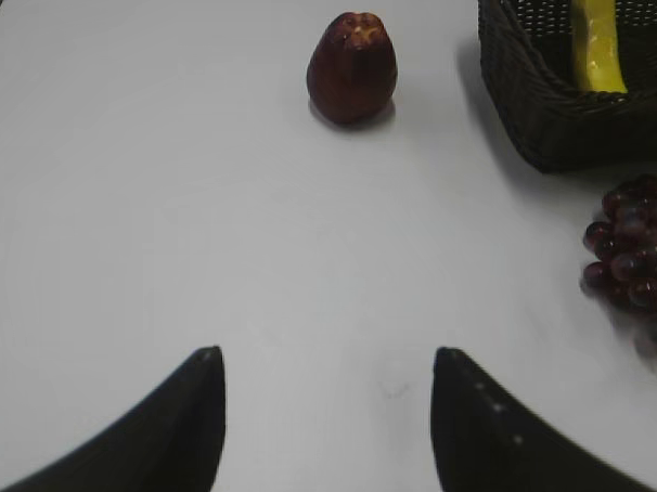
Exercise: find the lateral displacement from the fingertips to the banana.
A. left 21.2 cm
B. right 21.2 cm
B
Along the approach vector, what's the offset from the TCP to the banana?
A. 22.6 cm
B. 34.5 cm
B
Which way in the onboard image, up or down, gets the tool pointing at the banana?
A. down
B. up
B
